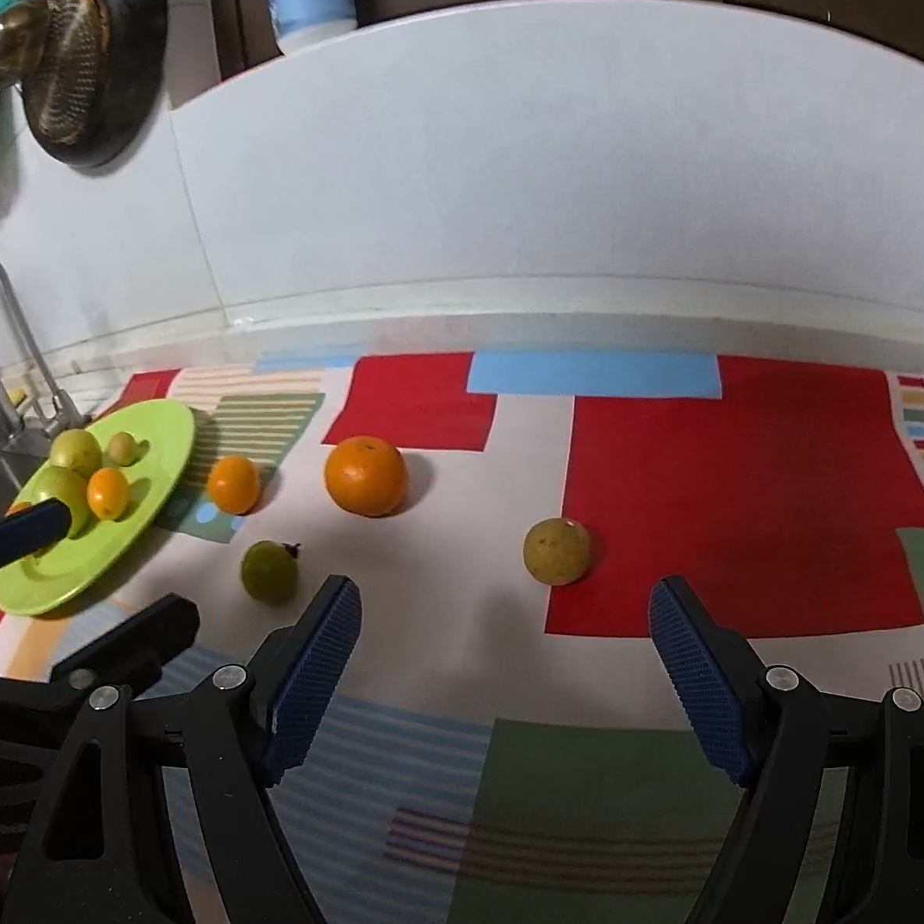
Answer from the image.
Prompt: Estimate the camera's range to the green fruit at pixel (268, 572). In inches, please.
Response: around 7.3 in

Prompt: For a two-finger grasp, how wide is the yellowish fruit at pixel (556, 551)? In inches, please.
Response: around 1.1 in

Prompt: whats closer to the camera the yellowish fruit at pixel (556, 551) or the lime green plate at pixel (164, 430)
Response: the yellowish fruit

